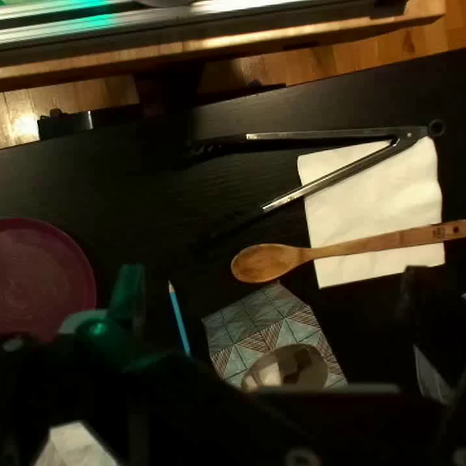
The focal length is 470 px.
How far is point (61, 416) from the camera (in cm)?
11.7
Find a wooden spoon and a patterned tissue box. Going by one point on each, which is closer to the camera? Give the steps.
Wooden spoon: at (345, 248), depth ≈ 58.8 cm
Patterned tissue box: at (271, 330), depth ≈ 52.1 cm
Depths: 52.1 < 58.8
Closer to the camera: patterned tissue box
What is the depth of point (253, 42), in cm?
57.1
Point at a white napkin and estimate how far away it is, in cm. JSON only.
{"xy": [384, 200], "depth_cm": 58.5}
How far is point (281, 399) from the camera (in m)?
0.10
